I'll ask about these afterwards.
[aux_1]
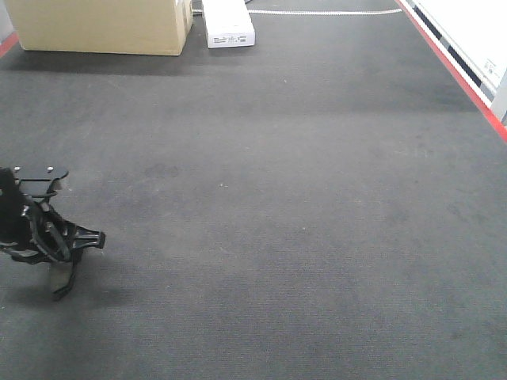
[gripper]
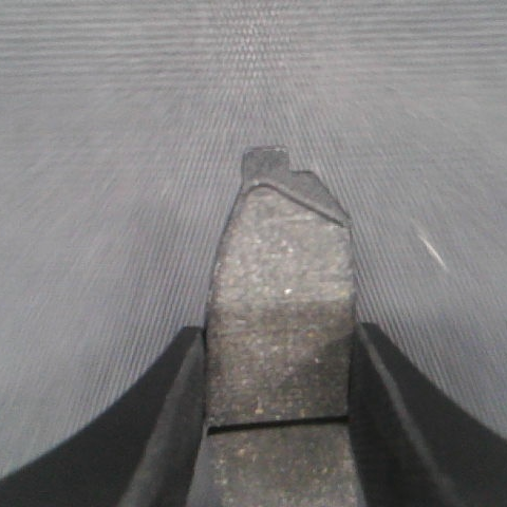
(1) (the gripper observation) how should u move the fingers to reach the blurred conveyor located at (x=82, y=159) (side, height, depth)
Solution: left by 6 centimeters / up by 3 centimeters / forward by 5 centimeters
